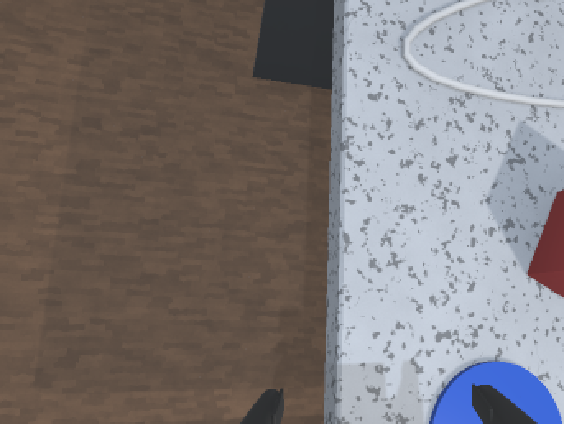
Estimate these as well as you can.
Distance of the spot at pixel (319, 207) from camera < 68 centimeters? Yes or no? no
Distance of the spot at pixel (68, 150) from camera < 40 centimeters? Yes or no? no
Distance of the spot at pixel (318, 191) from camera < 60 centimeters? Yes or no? no
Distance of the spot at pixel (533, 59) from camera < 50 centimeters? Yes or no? yes
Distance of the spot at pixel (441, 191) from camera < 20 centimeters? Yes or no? no
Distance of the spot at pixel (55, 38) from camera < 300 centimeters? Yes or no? yes
